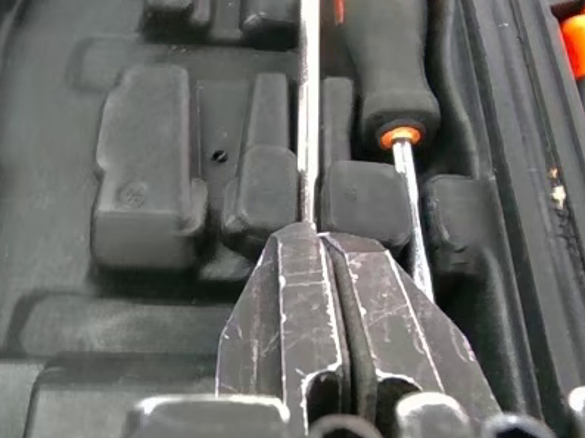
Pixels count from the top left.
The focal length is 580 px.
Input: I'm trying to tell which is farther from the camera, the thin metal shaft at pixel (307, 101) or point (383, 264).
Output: Between point (383, 264) and the thin metal shaft at pixel (307, 101), the one that lies farther from the camera is the thin metal shaft at pixel (307, 101).
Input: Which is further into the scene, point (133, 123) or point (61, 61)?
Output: Of the two, point (133, 123) and point (61, 61), the farther is point (61, 61).
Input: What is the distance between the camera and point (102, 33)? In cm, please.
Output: The camera is separated from point (102, 33) by 15.6 cm.
